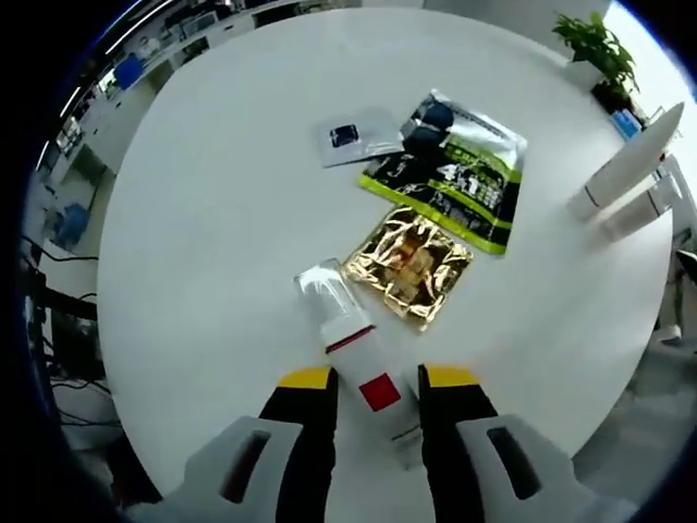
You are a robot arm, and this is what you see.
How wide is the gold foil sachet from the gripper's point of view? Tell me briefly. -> Looks like 6.1 cm.
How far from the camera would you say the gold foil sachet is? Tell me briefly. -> 14.2 cm.
